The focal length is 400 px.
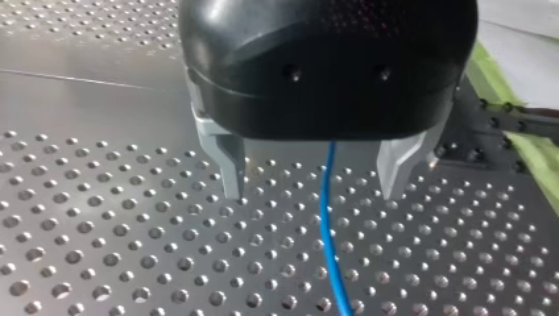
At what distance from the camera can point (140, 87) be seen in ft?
1.09

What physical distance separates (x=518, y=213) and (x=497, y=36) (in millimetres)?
334

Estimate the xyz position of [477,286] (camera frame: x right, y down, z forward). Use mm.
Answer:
(125, 75, 259)

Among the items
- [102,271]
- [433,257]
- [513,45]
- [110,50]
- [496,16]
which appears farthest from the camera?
[496,16]

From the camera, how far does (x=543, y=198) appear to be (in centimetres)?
33.1

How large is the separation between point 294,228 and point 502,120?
26.6 cm

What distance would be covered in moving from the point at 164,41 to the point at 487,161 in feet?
1.03

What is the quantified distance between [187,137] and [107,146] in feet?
0.18

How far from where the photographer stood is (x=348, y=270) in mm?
250

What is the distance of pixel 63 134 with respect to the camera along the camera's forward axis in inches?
11.12

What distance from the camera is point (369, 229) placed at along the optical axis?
275 millimetres

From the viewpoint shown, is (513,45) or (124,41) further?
(513,45)

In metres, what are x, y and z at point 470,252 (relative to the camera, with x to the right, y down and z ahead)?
(0.128, 0.056, 0.278)

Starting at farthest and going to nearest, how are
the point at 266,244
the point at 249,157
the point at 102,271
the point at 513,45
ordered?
the point at 513,45
the point at 249,157
the point at 266,244
the point at 102,271

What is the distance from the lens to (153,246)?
23.6 cm

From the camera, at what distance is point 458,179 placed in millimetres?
327

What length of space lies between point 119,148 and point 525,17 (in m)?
0.64

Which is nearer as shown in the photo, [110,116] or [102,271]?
[102,271]

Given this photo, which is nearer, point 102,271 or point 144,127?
point 102,271

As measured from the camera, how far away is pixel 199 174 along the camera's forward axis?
0.920ft

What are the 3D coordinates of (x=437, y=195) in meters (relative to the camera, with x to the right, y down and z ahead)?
(0.118, 0.019, 0.310)

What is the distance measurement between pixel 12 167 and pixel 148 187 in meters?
0.09

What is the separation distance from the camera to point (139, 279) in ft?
0.72
